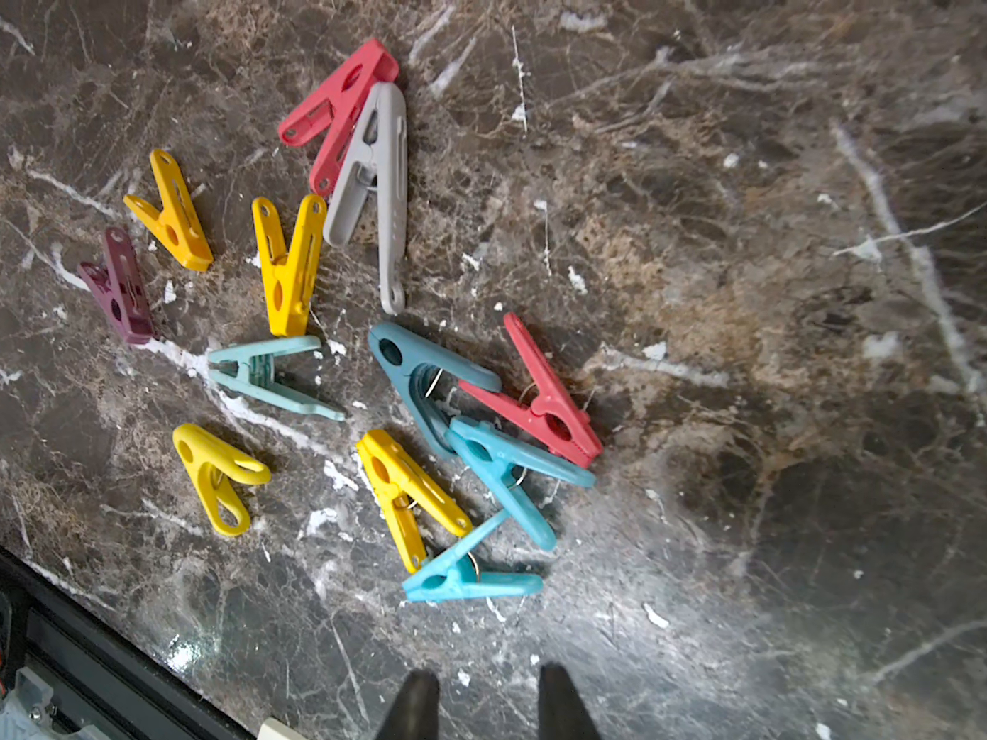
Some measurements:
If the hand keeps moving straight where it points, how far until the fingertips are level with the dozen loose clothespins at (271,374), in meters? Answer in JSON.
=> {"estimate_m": 0.137}
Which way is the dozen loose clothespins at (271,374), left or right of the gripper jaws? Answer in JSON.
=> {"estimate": "left"}
